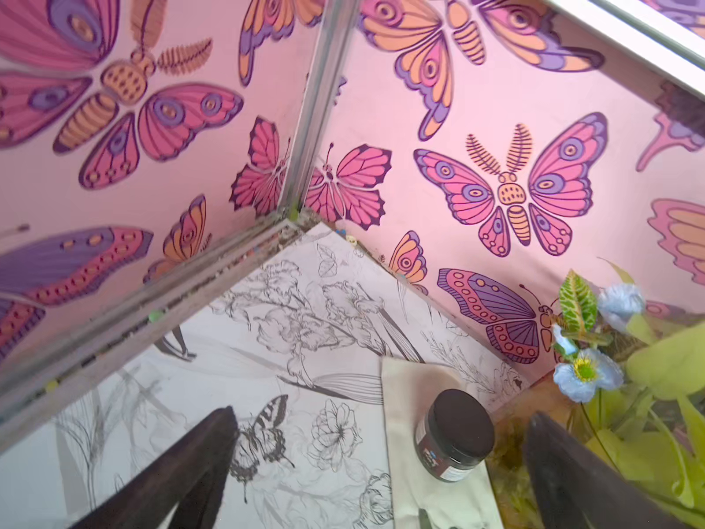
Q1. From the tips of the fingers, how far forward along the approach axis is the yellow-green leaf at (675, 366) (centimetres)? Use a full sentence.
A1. For the fingertips to be even with the yellow-green leaf at (675, 366), the arm must advance 9.8 cm.

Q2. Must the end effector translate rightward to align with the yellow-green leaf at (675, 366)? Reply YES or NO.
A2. YES

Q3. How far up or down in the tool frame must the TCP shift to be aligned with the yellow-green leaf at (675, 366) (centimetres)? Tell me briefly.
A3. Move 7.6 cm down.

